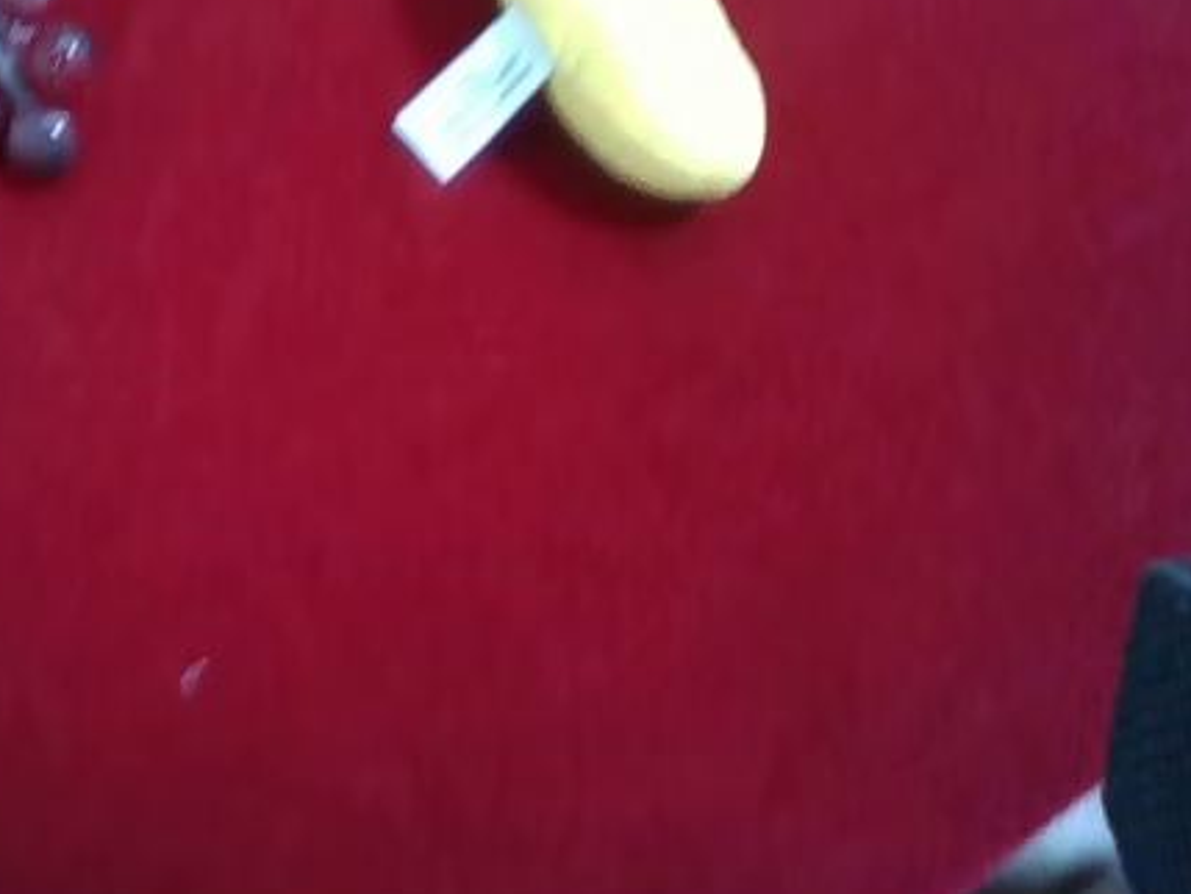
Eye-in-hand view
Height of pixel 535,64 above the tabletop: 1.9 cm
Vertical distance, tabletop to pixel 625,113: 2.7 cm
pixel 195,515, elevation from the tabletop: 0.0 cm
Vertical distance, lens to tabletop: 36.8 cm
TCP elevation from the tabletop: 24.7 cm
